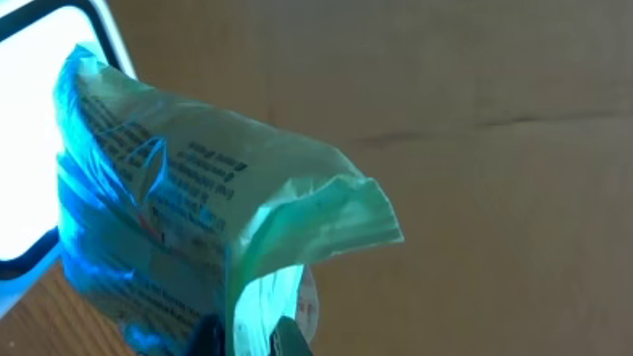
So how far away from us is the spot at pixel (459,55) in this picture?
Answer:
About 0.257 meters.
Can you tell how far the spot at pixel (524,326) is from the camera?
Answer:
Roughly 0.349 meters.
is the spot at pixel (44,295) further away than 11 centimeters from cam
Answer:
Yes.
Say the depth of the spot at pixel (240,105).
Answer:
I'd estimate 0.277 meters.
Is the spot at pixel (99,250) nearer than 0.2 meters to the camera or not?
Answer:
Yes.
